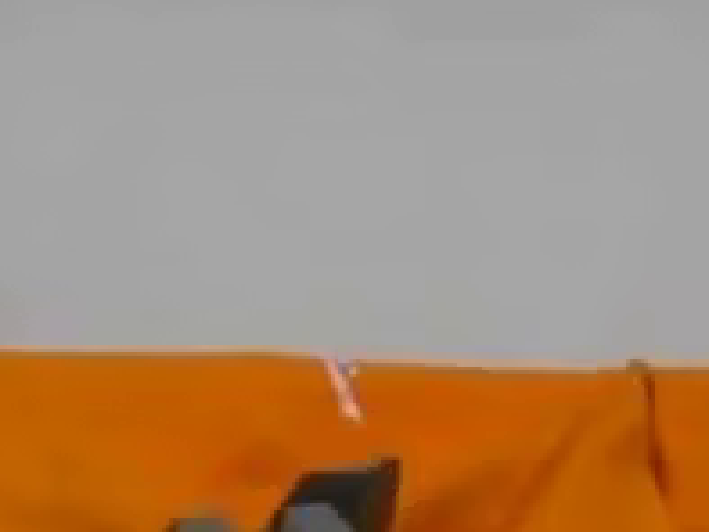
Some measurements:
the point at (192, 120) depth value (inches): 19.4
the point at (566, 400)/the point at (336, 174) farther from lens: point at (336, 174)
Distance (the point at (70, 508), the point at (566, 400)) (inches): 5.6
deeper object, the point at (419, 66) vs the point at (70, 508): point at (419, 66)
